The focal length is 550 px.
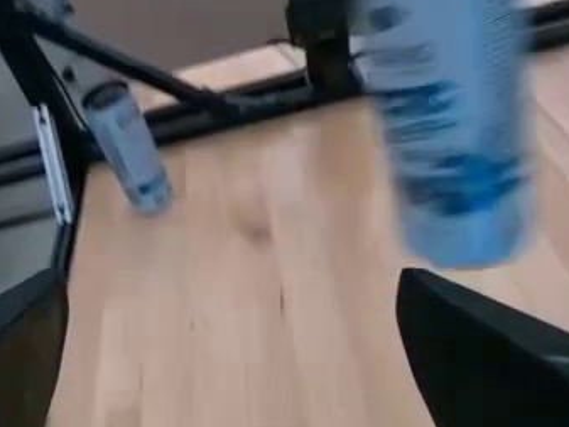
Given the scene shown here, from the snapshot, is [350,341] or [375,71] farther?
[350,341]

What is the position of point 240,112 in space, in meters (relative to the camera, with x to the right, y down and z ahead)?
(-0.060, -0.134, 0.727)

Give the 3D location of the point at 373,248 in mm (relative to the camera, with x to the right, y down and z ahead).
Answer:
(83, 34, 558)

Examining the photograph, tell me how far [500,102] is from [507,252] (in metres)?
0.072

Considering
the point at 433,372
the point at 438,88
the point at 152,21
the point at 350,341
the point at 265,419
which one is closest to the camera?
the point at 433,372

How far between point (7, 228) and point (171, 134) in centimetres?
150.2

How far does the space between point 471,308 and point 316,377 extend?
39.7 centimetres

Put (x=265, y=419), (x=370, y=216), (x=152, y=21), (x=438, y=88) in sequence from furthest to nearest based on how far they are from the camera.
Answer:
(x=152, y=21)
(x=370, y=216)
(x=265, y=419)
(x=438, y=88)

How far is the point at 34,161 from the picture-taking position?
2.457 feet

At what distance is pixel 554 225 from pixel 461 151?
354mm

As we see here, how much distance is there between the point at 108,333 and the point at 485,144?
1.380 ft

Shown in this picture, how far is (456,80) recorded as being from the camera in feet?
0.728

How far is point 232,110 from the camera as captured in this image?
724mm

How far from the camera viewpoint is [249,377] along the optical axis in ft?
1.573

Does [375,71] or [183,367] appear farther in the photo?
[183,367]

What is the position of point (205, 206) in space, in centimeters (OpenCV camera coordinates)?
(-9.5, -0.8, 64.2)

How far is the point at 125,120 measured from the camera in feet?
1.816

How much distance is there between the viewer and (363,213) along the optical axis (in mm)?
593

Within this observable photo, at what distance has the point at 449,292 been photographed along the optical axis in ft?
0.328

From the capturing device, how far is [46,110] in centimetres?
66.0

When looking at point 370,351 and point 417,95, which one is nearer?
point 417,95

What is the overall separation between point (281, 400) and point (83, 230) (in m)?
0.336

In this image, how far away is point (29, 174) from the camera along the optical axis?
73.8cm
